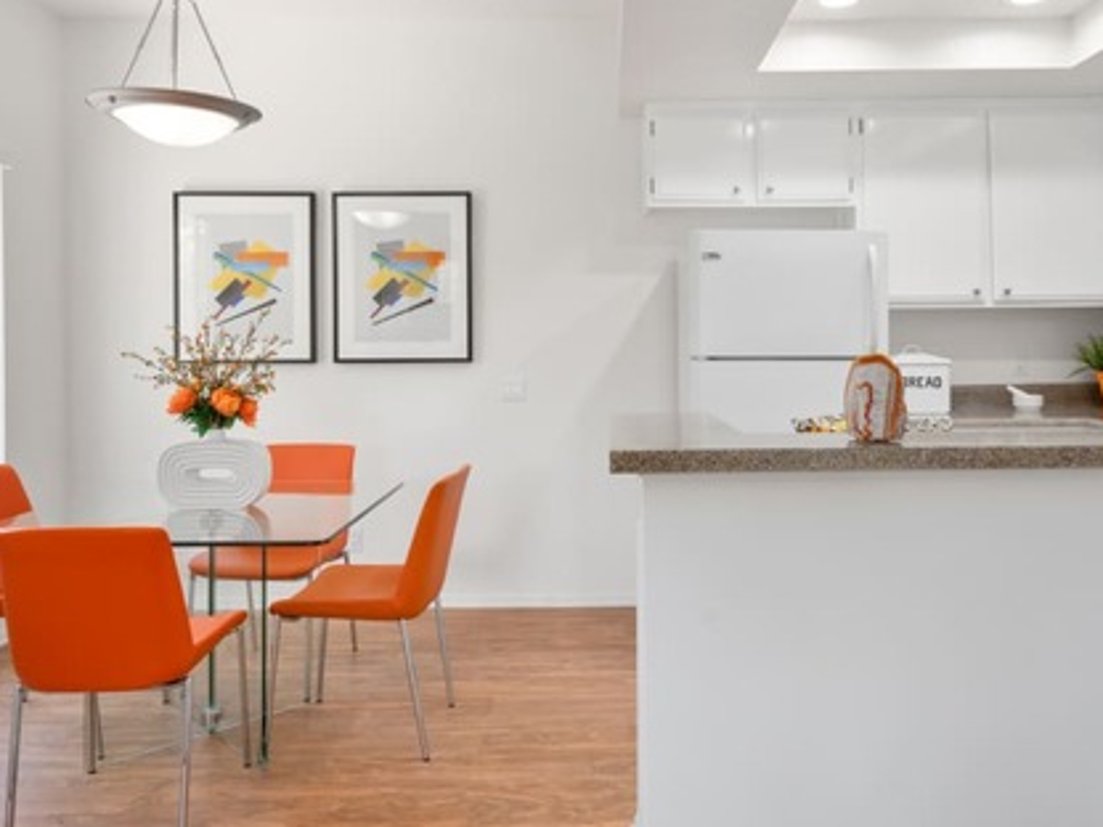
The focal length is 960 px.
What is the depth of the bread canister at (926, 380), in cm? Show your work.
Endpoints: (912, 348), (912, 419)
True span ≈ 28.5 cm
Span in pixels = 419 - 348 = 71 px
Distance = focal length * true span / span in pixels = 960 * 28.5 / 71 = 385.4 cm
